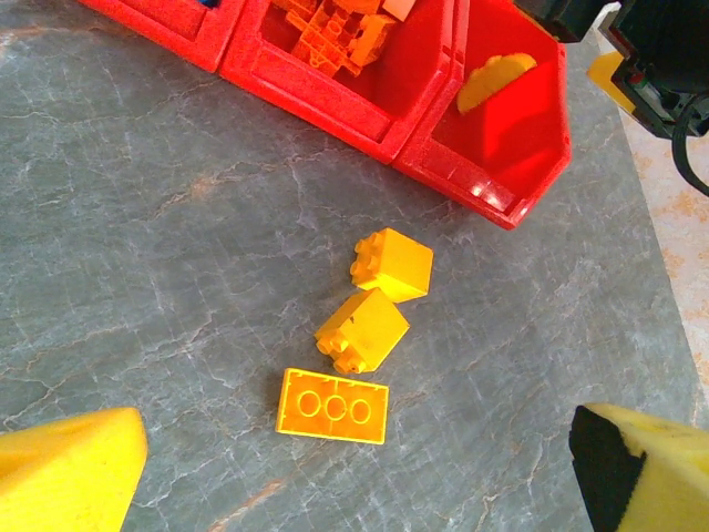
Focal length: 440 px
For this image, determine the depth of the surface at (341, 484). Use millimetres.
247 mm.

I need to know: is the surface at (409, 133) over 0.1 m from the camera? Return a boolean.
True

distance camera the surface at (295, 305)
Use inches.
10.2 in.

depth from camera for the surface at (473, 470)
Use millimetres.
299 mm.

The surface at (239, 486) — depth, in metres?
0.219 m.

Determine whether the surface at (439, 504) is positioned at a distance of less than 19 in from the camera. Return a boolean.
True

